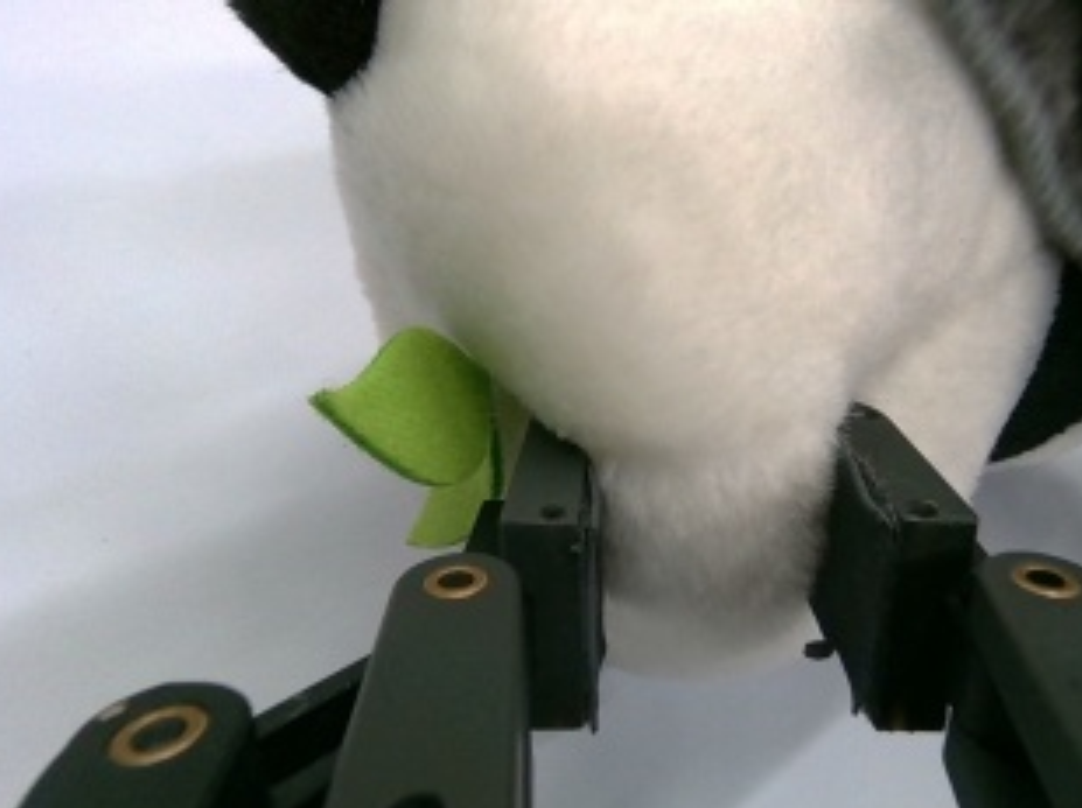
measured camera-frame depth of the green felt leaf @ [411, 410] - 86 mm
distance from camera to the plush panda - 80 mm
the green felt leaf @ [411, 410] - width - 19 mm
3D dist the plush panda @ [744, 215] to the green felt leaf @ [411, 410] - 42 mm
